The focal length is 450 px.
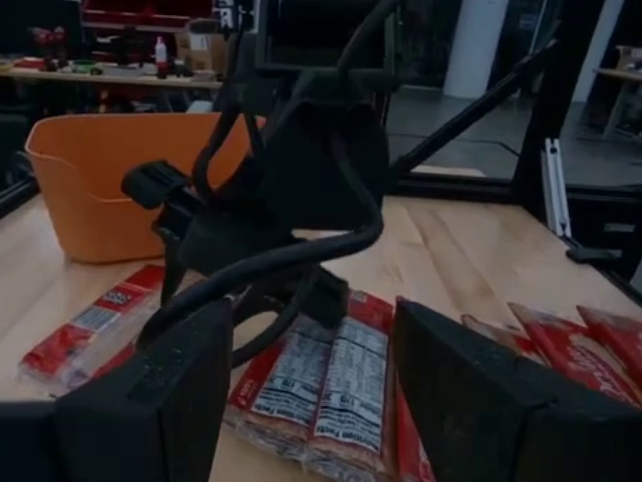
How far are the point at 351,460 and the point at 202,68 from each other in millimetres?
2985

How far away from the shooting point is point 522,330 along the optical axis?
39.9cm

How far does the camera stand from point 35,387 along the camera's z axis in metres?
0.294

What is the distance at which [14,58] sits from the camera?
2.757 metres

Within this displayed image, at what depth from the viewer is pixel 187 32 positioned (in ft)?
9.174

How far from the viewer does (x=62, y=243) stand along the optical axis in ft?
1.446

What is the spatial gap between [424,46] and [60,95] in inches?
153.89

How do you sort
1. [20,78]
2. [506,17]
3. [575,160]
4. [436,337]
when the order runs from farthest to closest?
[506,17] → [575,160] → [20,78] → [436,337]

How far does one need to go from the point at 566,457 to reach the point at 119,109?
123.22 inches

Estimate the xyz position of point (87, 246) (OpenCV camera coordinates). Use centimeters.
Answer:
(-23.8, 0.6, 43.5)

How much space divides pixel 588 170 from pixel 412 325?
13.105ft

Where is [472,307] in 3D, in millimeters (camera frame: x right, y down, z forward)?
(149, 66, 457)

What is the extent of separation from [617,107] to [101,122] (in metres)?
5.375

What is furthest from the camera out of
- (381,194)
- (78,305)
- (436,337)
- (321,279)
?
(78,305)

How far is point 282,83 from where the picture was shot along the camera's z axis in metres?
0.247

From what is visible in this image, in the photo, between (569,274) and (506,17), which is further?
(506,17)

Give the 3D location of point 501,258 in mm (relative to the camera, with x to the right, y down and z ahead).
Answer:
(217, 22, 562)

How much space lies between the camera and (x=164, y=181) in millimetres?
309

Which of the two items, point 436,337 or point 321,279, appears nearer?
point 436,337

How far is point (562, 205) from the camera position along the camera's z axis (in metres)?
0.662

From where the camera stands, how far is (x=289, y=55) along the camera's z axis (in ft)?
0.837

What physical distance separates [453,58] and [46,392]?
545.0 centimetres

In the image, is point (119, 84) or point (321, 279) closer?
point (321, 279)
